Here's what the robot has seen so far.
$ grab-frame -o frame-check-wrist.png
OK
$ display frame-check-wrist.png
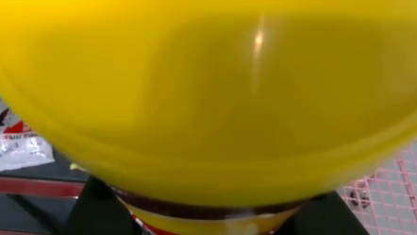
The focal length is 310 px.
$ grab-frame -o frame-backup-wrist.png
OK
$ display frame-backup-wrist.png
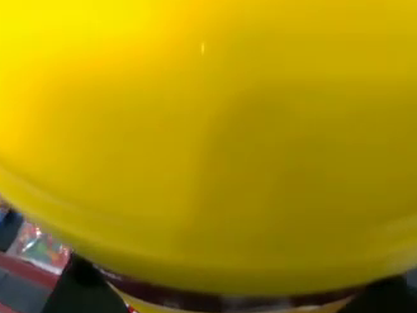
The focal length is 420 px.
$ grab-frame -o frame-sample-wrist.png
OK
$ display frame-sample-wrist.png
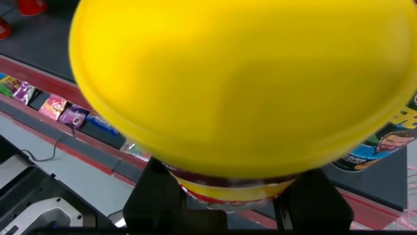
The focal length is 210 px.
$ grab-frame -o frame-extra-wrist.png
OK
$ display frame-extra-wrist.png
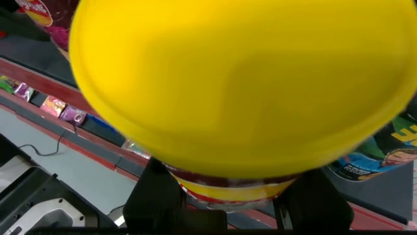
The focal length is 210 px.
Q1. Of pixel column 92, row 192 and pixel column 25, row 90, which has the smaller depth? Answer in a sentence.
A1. Pixel column 25, row 90 is closest.

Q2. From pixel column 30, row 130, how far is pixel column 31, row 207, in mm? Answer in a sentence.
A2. It's about 1283mm.

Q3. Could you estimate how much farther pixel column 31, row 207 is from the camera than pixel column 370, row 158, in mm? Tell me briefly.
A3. Close to 216mm.

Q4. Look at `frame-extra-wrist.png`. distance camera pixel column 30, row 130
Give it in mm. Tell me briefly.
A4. Roughly 1422mm from the viewpoint.

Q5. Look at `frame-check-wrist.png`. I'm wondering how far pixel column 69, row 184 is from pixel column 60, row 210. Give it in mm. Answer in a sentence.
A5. My estimate is 431mm.

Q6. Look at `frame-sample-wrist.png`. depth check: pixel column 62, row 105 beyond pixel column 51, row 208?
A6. yes

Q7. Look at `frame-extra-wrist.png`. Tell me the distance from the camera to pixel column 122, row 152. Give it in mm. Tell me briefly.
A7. Approximately 795mm.

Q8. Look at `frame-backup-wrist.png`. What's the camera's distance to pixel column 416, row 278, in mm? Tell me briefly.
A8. About 294mm from the camera.

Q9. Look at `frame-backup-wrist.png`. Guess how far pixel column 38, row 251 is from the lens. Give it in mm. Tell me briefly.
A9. Around 735mm.

